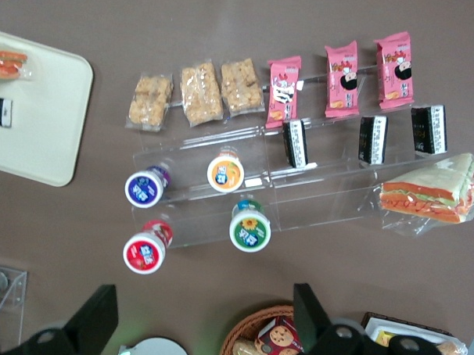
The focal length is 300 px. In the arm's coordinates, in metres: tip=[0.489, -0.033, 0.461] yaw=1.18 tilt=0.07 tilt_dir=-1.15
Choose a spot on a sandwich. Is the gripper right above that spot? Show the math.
Sandwich: pixel (435, 191)
Going straight down, the gripper lands at: (230, 183)
Offset right in the image ≈ 0.266 m
Offset up in the image ≈ -0.004 m
Image right, in the arm's axes = (cos(yaw), sin(yaw)) = (cos(1.18), sin(1.18)) = (0.381, 0.925)
Image up, in the arm's axes = (-sin(yaw), cos(yaw)) = (-0.925, 0.381)
Move = offset right × image right + offset up × image up = 0.266 × (0.381, 0.925) + (-0.004) × (-0.925, 0.381) = (0.105, 0.245) m
Goal = tip + move = (0.489, -0.033) + (0.105, 0.245) = (0.594, 0.212) m
Distance to move = √(0.105² + 0.245²) = 0.267 m
Lined up (within 0.02 m)? 0.267 ≥ 0.02, so no
